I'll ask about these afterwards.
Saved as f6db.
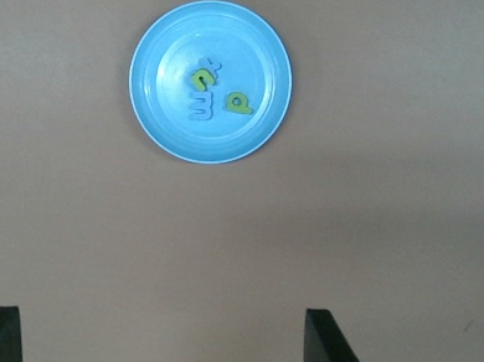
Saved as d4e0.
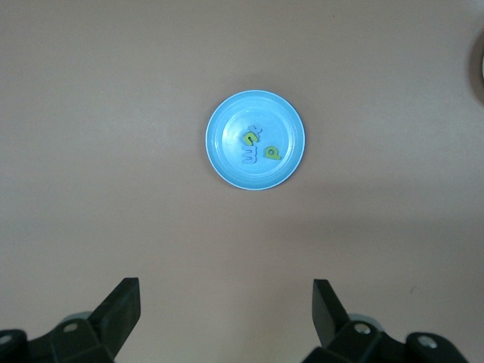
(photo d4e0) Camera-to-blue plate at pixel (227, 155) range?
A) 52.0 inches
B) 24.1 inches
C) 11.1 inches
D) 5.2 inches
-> B) 24.1 inches
